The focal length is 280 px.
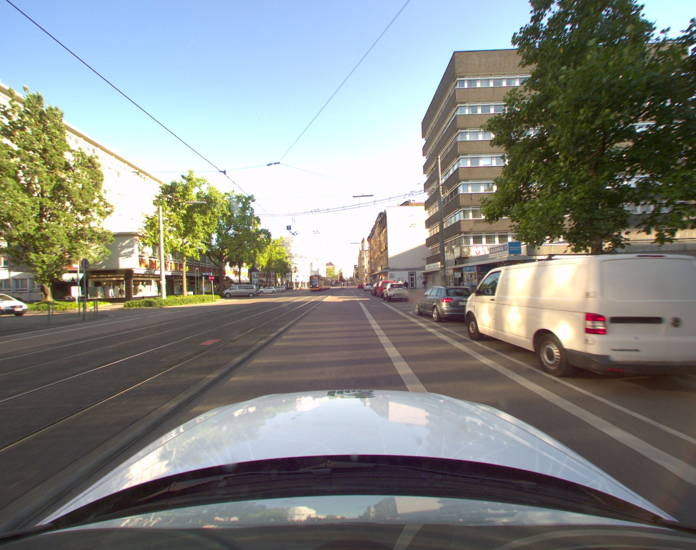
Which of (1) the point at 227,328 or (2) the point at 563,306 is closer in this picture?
(2) the point at 563,306

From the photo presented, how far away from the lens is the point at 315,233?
2246 centimetres

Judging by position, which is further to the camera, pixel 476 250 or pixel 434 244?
pixel 434 244

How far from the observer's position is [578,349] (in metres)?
4.08

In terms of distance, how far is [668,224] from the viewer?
840 centimetres

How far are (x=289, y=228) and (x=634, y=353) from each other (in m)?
19.1

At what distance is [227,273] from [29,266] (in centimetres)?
3038

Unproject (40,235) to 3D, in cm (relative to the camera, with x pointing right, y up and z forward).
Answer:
(-2724, 342, 2514)

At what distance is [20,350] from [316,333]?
23.9 feet

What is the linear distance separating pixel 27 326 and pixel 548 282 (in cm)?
2059

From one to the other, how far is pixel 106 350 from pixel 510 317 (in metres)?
9.05

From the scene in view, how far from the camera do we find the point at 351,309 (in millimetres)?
16927

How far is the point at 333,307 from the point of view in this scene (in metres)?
18.2

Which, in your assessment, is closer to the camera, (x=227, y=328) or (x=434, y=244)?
(x=227, y=328)

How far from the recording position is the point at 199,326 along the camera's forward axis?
33.4 feet

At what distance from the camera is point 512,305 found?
571 cm

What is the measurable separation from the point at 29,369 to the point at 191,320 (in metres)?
7.38

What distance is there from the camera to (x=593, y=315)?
13.3ft

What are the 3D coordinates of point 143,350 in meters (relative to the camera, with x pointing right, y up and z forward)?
(-4.74, -1.73, 6.52)

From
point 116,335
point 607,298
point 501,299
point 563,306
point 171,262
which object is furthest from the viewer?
point 171,262

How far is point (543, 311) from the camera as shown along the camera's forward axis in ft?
15.8

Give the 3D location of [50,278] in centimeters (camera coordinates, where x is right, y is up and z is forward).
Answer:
(-2987, -34, 2832)

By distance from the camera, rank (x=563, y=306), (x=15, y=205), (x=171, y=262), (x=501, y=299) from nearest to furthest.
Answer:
(x=563, y=306) → (x=501, y=299) → (x=15, y=205) → (x=171, y=262)
